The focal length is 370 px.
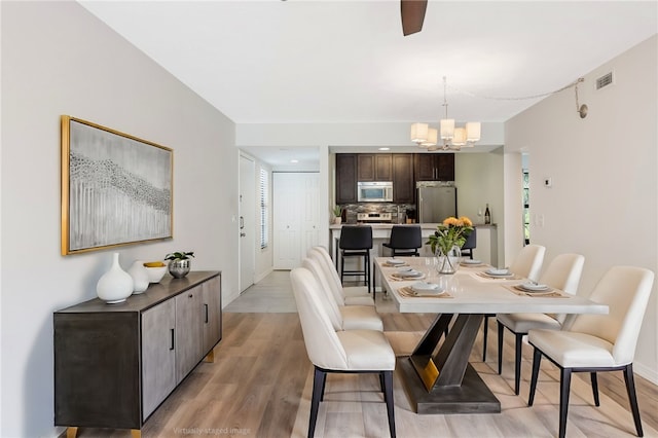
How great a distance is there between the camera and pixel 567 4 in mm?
2234

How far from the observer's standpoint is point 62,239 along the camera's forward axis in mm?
2029

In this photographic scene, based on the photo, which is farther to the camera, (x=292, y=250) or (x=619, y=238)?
(x=292, y=250)

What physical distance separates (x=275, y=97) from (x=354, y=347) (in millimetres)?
2902

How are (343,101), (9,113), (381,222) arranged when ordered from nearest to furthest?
(9,113) < (343,101) < (381,222)

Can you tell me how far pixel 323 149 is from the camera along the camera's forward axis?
5.14 meters

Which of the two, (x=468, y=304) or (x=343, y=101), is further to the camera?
(x=343, y=101)

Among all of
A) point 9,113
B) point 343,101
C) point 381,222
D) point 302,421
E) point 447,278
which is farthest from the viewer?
point 381,222

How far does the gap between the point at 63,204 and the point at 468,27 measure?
8.93 ft

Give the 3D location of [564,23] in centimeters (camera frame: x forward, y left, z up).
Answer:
(245, -157, 130)

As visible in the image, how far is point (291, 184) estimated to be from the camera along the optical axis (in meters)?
8.02

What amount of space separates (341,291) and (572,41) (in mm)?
2607

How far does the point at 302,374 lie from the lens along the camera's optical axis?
9.19 ft

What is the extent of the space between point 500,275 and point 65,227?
2.80m

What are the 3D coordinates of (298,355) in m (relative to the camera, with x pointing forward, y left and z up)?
(3.19, 0.26, -1.18)

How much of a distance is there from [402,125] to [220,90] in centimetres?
251

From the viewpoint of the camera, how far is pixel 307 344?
2.01 meters

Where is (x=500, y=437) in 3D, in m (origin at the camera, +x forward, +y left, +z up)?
(1.99, -0.92, -1.18)

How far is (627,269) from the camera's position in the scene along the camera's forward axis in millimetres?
2176

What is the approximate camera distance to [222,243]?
15.1 feet

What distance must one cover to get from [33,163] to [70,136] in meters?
0.28

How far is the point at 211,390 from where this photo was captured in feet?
8.38
